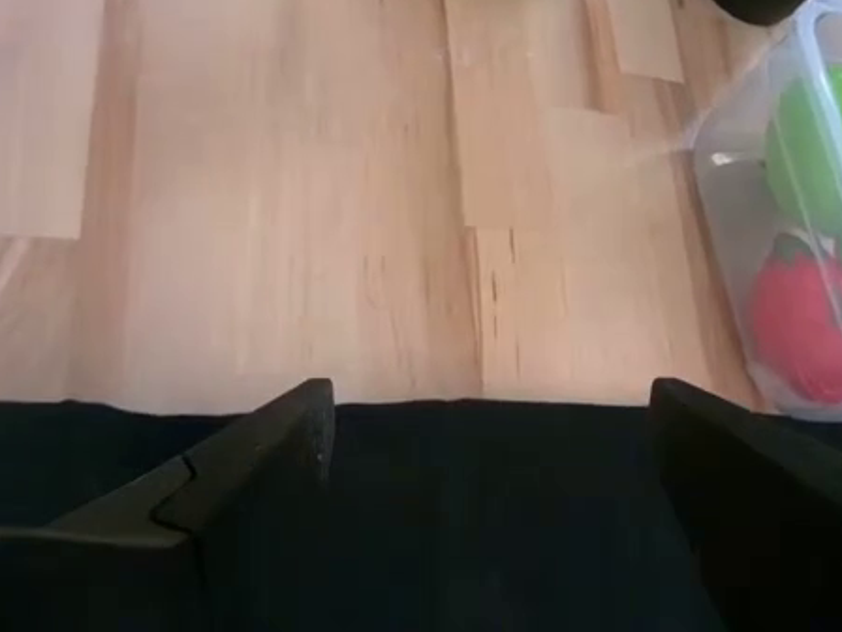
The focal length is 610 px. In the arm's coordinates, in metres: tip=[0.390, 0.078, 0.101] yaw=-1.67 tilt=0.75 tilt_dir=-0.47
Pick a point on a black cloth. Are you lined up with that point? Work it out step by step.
Black cloth: at (487, 501)
Where the gripper would land, going straight down: (378, 449)
Gap right in the image ≈ 0.041 m
Gap up in the image ≈ -0.016 m
Image right, in the arm's axes = (cos(yaw), sin(yaw)) = (cos(-1.67), sin(-1.67)) = (-0.099, -0.995)
Image up, in the arm's axes = (-sin(yaw), cos(yaw)) = (0.995, -0.099)
Move = gap right * image right + gap up * image up = 0.041 * (-0.099, -0.995) + (-0.016) * (0.995, -0.099) = (-0.020, -0.039) m
Target = tip + move = (0.390, 0.078) + (-0.020, -0.039) = (0.370, 0.039) m
Length of the move = sqrt((-0.020)^2 + (-0.039)^2) = 0.044 m
Lined up (within 0.02 m)? 0.044 >= 0.02, so no
